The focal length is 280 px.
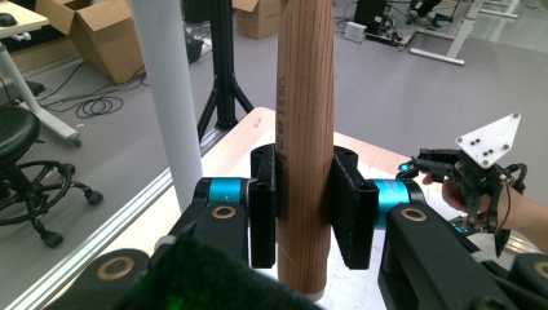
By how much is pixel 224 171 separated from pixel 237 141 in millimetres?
118

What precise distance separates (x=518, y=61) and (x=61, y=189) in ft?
13.07

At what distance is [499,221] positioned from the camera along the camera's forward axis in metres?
0.39

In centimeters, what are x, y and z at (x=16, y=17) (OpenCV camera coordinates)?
(-103.9, -55.4, 112.9)

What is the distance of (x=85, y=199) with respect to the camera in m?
1.26

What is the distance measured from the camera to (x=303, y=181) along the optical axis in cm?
8.0

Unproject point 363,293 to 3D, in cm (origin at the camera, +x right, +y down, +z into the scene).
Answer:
(13.7, 21.0, 41.8)

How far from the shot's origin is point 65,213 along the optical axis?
1.20 m

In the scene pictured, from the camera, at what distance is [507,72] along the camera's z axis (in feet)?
8.68

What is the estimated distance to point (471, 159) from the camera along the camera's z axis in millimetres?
386

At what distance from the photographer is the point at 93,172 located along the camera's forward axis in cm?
137.8

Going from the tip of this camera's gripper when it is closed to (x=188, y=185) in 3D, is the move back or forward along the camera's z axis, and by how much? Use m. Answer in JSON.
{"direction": "forward", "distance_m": 0.063}

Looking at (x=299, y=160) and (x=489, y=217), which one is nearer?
(x=299, y=160)

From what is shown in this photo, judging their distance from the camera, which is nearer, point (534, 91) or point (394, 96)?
point (394, 96)

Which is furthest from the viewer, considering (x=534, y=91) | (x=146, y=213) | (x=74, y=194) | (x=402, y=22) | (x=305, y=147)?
(x=402, y=22)

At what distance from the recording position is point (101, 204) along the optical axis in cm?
124.5

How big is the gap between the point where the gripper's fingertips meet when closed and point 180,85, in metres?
0.07

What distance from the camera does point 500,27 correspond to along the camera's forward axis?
3.46m

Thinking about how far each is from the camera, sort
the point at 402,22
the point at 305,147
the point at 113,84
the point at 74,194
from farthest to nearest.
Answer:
the point at 402,22 → the point at 113,84 → the point at 74,194 → the point at 305,147

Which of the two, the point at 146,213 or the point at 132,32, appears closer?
the point at 146,213

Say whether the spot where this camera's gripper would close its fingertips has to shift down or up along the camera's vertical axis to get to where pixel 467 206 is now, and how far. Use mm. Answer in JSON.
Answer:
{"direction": "down", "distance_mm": 69}

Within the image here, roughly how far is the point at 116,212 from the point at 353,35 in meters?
2.76

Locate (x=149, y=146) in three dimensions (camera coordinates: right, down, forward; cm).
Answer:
(-68.2, -4.2, 154.1)

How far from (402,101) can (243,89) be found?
119.5 cm

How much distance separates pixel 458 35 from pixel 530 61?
0.94 m

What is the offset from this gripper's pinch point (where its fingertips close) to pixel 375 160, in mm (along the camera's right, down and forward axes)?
(232, 9, 549)

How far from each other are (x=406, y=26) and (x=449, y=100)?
1551 mm
